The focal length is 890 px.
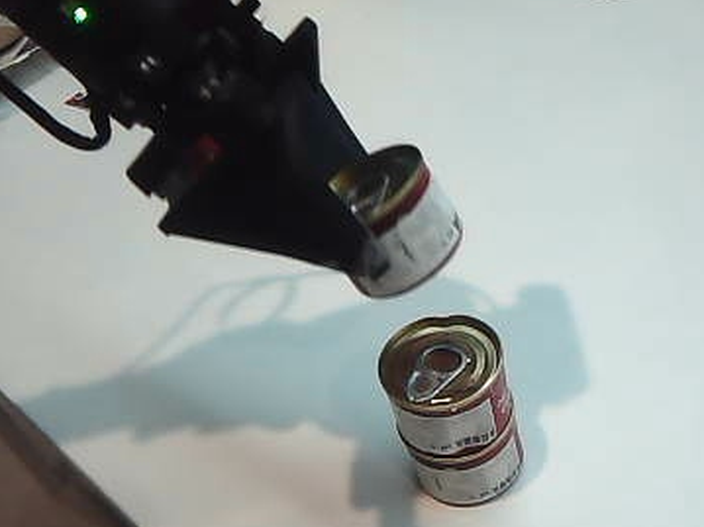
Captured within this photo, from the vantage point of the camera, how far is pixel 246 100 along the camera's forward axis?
282 mm

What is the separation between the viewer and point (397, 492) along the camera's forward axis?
41.8cm

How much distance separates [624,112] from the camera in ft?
1.97

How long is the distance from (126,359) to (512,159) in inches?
11.03

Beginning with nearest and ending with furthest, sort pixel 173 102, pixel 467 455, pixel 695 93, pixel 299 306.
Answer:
pixel 173 102, pixel 467 455, pixel 299 306, pixel 695 93

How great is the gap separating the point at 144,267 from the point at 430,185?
330 millimetres

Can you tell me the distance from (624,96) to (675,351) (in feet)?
0.79

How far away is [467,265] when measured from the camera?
52.6 centimetres

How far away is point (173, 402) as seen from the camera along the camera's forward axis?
505 mm

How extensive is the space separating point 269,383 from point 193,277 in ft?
0.41

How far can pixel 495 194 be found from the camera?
57.0cm

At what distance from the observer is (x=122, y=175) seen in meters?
0.72

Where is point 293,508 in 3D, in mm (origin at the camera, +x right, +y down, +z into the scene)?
(-28, 118, 427)

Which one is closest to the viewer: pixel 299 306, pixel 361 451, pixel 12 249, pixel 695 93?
pixel 361 451

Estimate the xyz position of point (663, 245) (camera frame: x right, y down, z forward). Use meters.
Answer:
(0.175, -0.010, 0.495)

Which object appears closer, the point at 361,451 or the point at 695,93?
the point at 361,451

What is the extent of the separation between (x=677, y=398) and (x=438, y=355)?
125mm

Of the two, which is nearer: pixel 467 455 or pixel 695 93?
pixel 467 455

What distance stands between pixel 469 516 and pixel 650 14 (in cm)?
45.9

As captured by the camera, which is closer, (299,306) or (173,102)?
(173,102)

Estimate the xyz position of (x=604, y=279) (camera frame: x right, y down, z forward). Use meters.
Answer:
(0.139, 0.009, 0.487)

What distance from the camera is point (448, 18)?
775 mm

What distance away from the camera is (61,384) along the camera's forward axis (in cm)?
54.1
